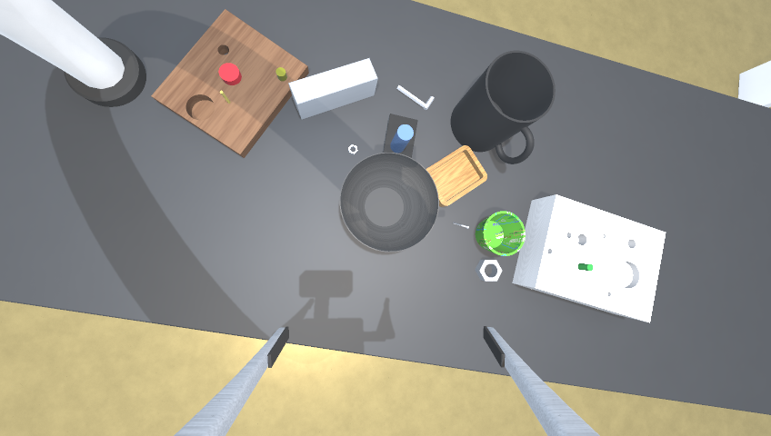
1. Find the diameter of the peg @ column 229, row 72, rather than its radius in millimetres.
27
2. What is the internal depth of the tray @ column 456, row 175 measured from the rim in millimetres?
12
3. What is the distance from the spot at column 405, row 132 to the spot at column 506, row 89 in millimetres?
186
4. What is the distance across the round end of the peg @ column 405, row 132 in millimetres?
22
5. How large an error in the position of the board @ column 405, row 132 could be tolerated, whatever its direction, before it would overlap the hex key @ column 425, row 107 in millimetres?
29
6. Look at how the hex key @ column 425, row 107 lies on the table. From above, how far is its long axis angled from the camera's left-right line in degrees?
33
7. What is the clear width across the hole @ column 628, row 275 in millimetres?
39
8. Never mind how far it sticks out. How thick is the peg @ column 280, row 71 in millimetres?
13
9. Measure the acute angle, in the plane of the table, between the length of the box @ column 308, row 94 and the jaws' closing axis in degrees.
23
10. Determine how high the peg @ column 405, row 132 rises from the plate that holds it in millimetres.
58
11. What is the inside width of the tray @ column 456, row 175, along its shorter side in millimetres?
51
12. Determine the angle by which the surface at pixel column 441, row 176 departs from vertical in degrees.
90
